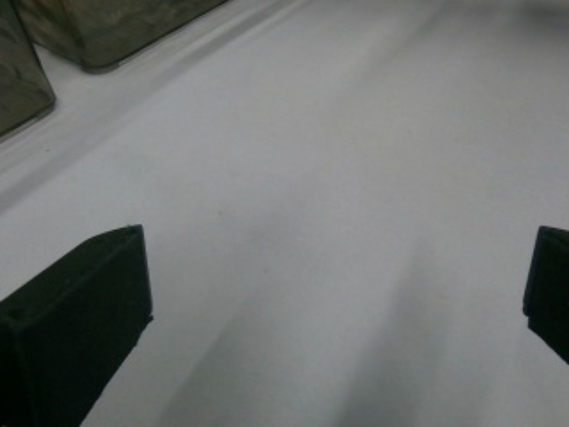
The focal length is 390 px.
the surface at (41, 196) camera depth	15 cm.
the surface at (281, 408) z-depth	11 cm.
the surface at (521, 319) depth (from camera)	14 cm.
